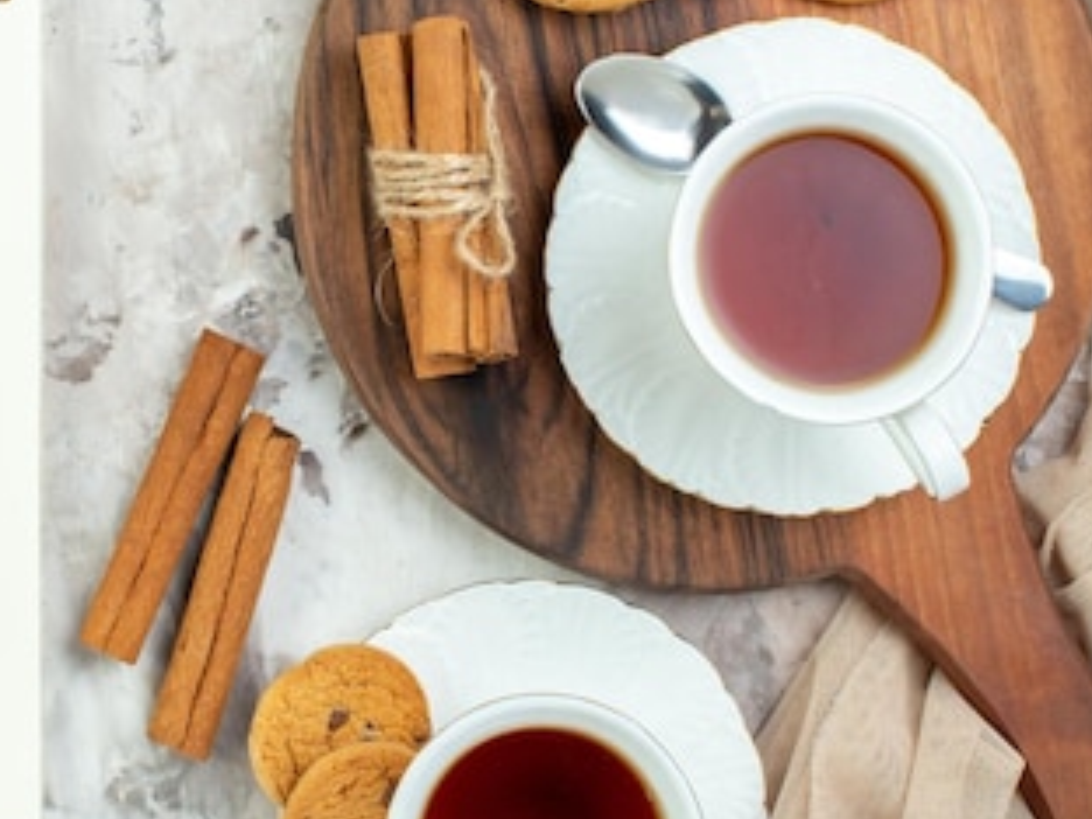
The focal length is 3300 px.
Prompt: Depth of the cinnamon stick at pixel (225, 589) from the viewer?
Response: 85.1 centimetres

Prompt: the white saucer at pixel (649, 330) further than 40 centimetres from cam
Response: Yes

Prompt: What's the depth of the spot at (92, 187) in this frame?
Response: 86.7 centimetres

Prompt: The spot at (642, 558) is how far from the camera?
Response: 83.4 centimetres

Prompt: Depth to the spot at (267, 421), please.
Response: 85.4 centimetres

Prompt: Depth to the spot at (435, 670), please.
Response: 84.2 centimetres

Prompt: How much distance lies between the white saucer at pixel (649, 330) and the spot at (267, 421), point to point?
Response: 10.7 centimetres

